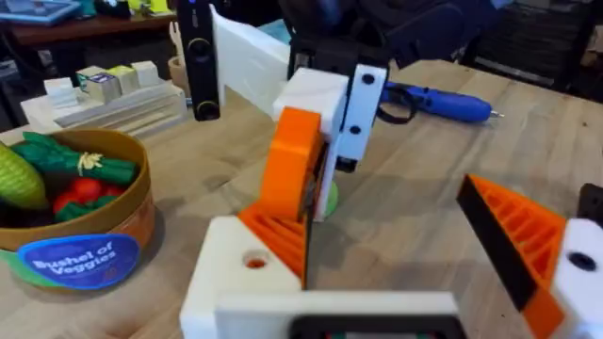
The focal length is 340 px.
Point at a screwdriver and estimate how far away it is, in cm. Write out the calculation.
Position in the image: (462, 107)
Endpoints: (441, 115), (445, 91)
Size in the image = sqrt((445 - 441)**2 + (115 - 91)**2) = 24 px
True size ~ 4.1 cm
Depth = focal length * true size / size in the image = 340 * 4.1 / 24 = 58.1 cm
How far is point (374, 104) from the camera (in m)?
0.215
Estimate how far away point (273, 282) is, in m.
0.101
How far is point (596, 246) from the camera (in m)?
0.110
